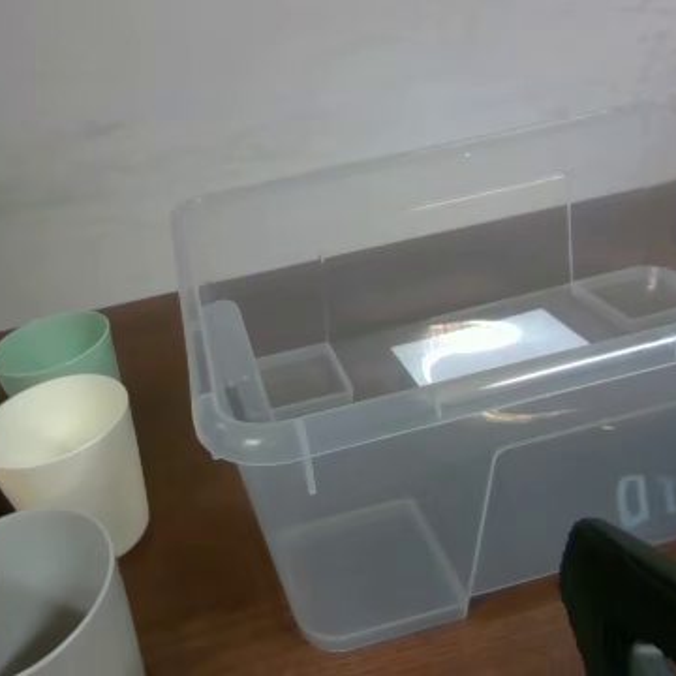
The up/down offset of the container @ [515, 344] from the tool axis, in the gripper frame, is 12.3 cm down.
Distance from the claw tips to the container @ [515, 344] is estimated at 38.2 cm.
